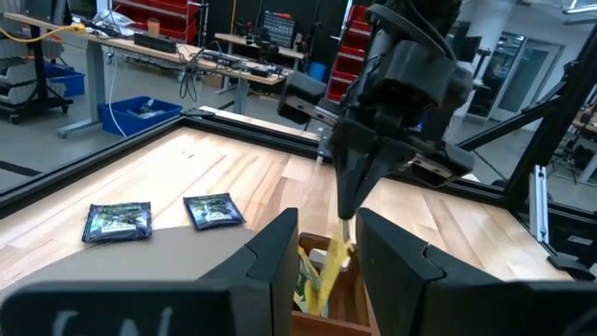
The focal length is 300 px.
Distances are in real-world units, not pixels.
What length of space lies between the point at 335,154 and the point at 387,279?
0.680 ft

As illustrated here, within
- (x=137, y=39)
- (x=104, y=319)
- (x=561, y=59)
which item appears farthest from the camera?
(x=561, y=59)

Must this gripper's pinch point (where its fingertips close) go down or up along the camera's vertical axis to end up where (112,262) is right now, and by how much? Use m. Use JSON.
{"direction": "down", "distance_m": 0.071}

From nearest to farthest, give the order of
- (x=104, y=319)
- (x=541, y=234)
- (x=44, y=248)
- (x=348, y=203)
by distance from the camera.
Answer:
(x=104, y=319), (x=348, y=203), (x=44, y=248), (x=541, y=234)

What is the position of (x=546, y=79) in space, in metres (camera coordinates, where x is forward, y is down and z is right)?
(4.145, -1.261, 3.402)

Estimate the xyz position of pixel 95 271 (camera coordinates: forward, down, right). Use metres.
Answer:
(0.279, 0.094, -0.192)

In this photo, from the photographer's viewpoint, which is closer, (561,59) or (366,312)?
(366,312)

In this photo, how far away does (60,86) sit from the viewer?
8.648 feet

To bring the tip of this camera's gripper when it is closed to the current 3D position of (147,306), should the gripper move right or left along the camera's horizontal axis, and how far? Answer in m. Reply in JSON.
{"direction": "left", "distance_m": 0.028}

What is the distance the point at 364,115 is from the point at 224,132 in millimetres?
458

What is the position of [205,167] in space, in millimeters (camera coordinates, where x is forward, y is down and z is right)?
(510, -5, -161)

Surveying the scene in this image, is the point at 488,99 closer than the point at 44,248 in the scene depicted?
No

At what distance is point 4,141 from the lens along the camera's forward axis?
2002mm

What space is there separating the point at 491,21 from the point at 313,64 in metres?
2.536

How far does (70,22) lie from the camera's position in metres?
1.981

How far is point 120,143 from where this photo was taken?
489mm

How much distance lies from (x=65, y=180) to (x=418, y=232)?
1.647 feet

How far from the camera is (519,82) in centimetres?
418.6

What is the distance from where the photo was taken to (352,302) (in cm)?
28.8

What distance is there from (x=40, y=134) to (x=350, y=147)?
2.751 metres

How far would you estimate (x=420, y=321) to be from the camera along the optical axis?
0.203ft

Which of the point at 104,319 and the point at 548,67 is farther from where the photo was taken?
the point at 548,67

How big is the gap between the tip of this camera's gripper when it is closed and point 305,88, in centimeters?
16.6

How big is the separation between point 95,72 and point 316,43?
99.18 inches

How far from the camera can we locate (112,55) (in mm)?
3770

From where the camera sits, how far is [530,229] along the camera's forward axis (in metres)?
0.563

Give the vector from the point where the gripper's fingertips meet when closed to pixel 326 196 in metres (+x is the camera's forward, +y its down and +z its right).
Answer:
(0.405, 0.025, 0.032)
